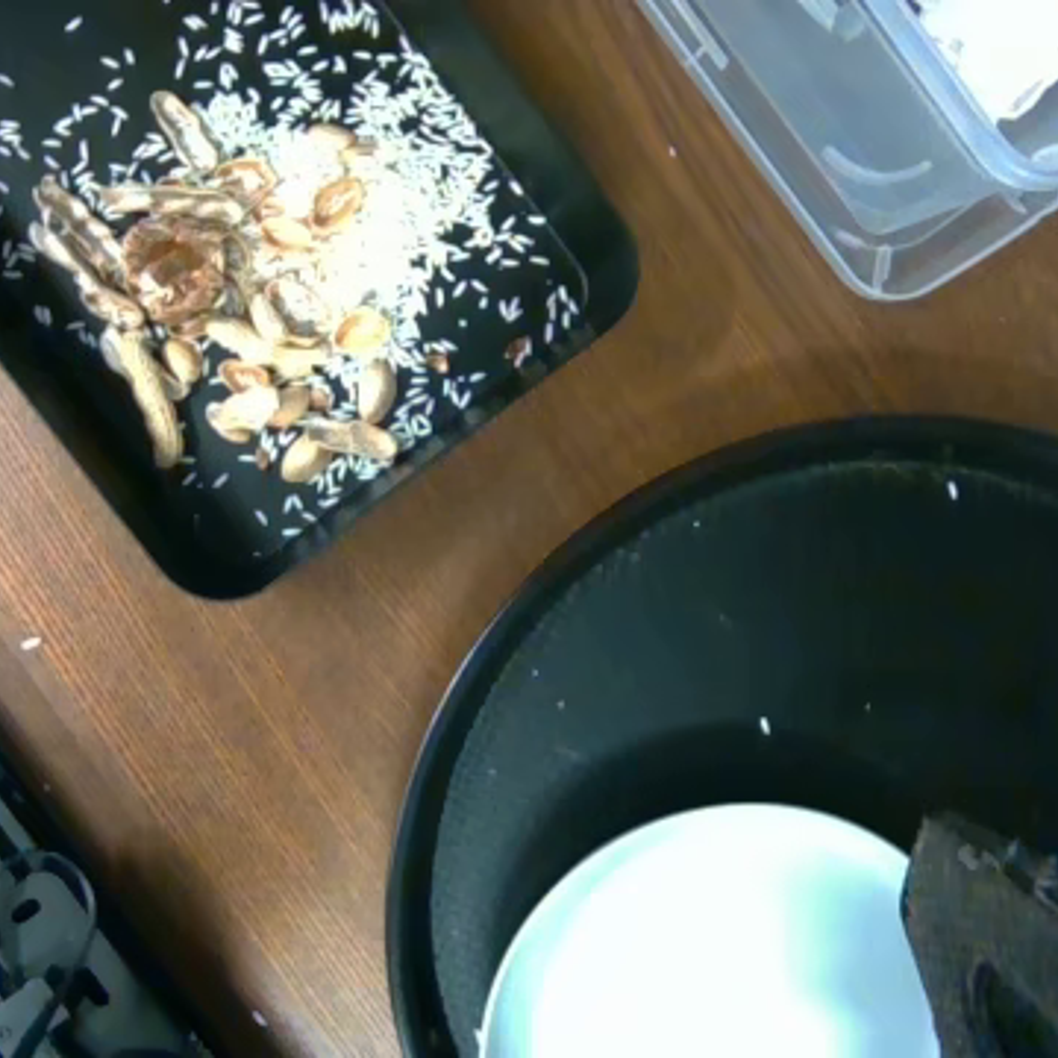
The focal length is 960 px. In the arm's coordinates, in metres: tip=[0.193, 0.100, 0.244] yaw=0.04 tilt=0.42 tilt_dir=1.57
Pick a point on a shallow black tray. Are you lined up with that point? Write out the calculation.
Shallow black tray: pixel (1021, 656)
Where the gripper would land: (435, 600)
Gap right in the picture: about 0.220 m
Gap up in the picture: about -0.018 m
Picture right, in the arm's axes = (cos(yaw), sin(yaw)) = (cos(0.04), sin(0.04)) = (0.999, 0.040)
Picture up, in the arm's axes = (-sin(yaw), cos(yaw)) = (-0.040, 0.999)
Move = gap right * picture right + gap up * picture up = 0.220 * (0.999, 0.040) + (-0.018) * (-0.040, 0.999) = (0.221, -0.009) m
Target = tip + move = (0.193, 0.100) + (0.221, -0.009) = (0.414, 0.091) m
Distance to move = sqrt(0.221^2 + (-0.009)^2) = 0.221 m
Lined up (within 0.02 m)? 0.221 >= 0.02, so no
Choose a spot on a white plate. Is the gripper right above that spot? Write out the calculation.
White plate: pixel (715, 941)
Where the gripper would land: (435, 600)
Gap right in the picture: about 0.107 m
Gap up in the picture: about -0.127 m
Picture right, in the arm's axes = (cos(yaw), sin(yaw)) = (cos(0.04), sin(0.04)) = (0.999, 0.040)
Picture up, in the arm's axes = (-sin(yaw), cos(yaw)) = (-0.040, 0.999)
Move = gap right * picture right + gap up * picture up = 0.107 * (0.999, 0.040) + (-0.127) * (-0.040, 0.999) = (0.112, -0.123) m
Target = tip + move = (0.193, 0.100) + (0.112, -0.123) = (0.305, -0.023) m
Distance to move = sqrt(0.112^2 + (-0.123)^2) = 0.166 m
Lined up (within 0.02 m)? 0.166 >= 0.02, so no
